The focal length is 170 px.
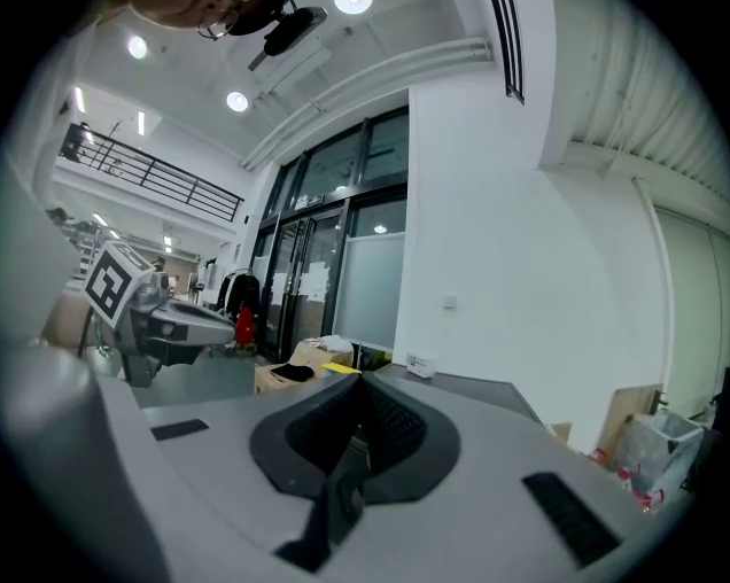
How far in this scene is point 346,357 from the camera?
61.85 inches

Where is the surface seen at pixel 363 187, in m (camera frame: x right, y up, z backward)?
(-0.026, 1.381, -2.091)

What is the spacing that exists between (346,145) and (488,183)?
9.741 feet

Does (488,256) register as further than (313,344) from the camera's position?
No

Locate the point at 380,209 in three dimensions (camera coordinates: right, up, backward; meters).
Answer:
(0.191, 1.019, -2.015)

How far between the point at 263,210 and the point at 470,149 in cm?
424.6

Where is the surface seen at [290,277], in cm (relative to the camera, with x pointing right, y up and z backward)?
(-119.4, 23.1, -266.1)

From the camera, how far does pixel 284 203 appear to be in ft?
10.69

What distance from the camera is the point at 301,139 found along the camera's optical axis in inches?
121.30

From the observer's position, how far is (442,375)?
28.58 inches

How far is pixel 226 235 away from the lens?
335.9cm

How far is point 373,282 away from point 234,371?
7.945ft

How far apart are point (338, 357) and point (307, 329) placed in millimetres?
1043

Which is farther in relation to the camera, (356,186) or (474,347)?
(356,186)

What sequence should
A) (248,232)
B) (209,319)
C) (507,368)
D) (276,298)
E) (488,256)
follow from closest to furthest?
(209,319) < (507,368) < (488,256) < (276,298) < (248,232)

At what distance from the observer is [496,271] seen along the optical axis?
100.7 cm

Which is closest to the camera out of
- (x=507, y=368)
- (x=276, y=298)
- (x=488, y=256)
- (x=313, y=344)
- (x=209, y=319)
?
(x=209, y=319)

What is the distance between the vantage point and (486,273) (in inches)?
40.99

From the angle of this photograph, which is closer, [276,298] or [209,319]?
[209,319]

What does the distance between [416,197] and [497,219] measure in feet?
2.33

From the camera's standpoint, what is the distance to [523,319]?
870 mm

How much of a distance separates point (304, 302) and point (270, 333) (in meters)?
1.07

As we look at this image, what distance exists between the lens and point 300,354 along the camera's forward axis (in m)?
1.58
